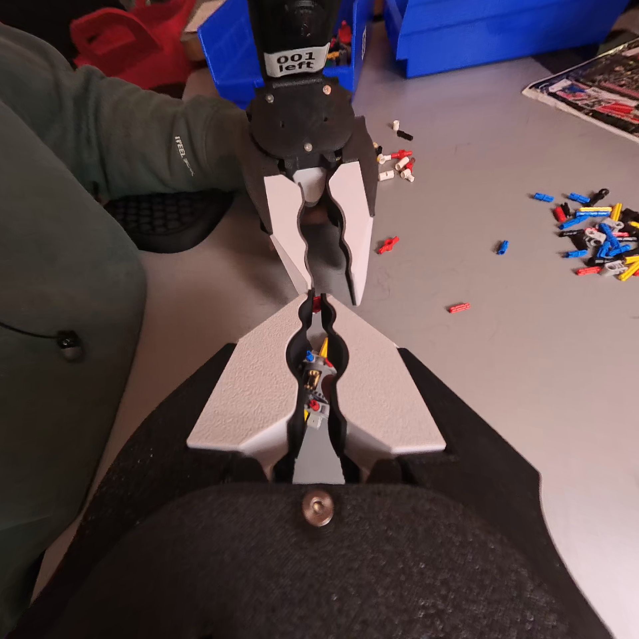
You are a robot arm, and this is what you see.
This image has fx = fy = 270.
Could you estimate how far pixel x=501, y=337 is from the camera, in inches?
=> I'd say 8.0 in.
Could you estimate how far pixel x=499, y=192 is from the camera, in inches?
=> I'd say 10.7 in.
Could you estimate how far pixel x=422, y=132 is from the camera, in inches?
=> I'd say 13.4 in.
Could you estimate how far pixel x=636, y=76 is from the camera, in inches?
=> I'd say 12.8 in.
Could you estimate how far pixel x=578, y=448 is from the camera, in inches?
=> I'd say 6.4 in.
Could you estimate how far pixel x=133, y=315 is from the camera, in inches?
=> I'd say 10.0 in.
